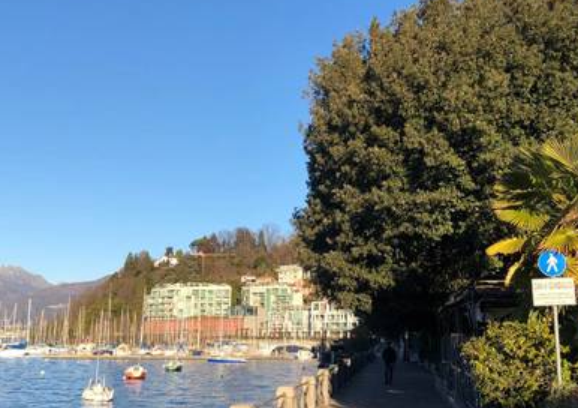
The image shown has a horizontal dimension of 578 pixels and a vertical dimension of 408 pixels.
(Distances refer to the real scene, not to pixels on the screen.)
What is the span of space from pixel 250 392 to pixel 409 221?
49.1 metres

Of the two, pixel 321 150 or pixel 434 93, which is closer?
pixel 434 93

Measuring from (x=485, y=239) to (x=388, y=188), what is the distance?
2811 millimetres

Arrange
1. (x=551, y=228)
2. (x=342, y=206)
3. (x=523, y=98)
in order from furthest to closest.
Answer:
(x=342, y=206) > (x=523, y=98) > (x=551, y=228)

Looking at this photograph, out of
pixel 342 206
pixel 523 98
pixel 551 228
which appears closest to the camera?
pixel 551 228

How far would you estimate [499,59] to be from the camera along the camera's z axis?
1824cm

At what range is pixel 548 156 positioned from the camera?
11.8 meters

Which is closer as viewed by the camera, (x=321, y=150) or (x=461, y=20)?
(x=461, y=20)

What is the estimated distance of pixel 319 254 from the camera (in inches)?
1095

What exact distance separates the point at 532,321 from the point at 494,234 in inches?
241

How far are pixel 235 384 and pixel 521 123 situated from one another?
208 feet

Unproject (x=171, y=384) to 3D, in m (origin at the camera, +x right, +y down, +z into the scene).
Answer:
(-12.20, 18.77, 80.19)

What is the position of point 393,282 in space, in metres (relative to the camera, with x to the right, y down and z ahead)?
(3.25, 2.45, 23.87)

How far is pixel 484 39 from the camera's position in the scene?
62.4 feet

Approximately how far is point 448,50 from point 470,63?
45.1 inches

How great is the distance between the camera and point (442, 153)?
17.9 metres

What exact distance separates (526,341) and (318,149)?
14.7 m

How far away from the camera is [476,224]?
18.5 metres

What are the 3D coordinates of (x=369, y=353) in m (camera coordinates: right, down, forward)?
(7.18, 13.33, 68.48)

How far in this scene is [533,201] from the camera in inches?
489

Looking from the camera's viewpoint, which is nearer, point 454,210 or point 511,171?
point 511,171

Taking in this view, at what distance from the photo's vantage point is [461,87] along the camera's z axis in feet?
58.5

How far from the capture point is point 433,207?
1864cm
